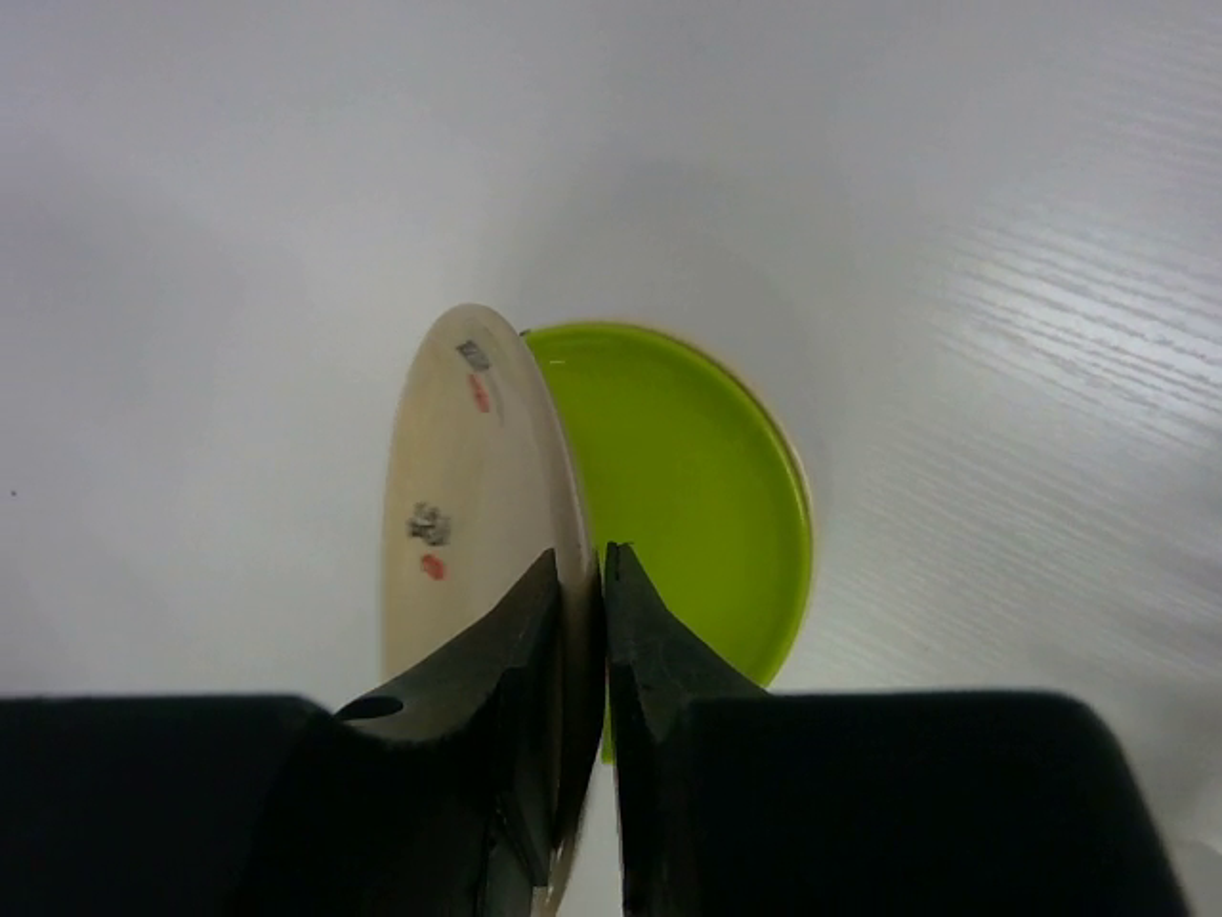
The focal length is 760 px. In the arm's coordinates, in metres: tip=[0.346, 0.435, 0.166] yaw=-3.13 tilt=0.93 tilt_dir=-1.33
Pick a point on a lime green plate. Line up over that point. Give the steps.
Lime green plate: pixel (697, 497)
Spot straight below the gripper: (696, 527)
Error right in the image: about 0.001 m
Error up in the image: about 0.010 m
Image right, in the arm's axes = (cos(yaw), sin(yaw)) = (cos(-3.13), sin(-3.13)) = (-1.000, -0.012)
Image up, in the arm's axes = (-sin(yaw), cos(yaw)) = (0.012, -1.000)
Move = error right * image right + error up * image up = 0.001 * (-1.000, -0.012) + 0.010 * (0.012, -1.000) = (-0.001, -0.010) m
Target = tip + move = (0.346, 0.435) + (-0.001, -0.010) = (0.345, 0.425) m
Distance to move = sqrt((-0.001)^2 + (-0.010)^2) = 0.010 m
Already lined up (within 0.02 m)? 0.010 < 0.02, so yes
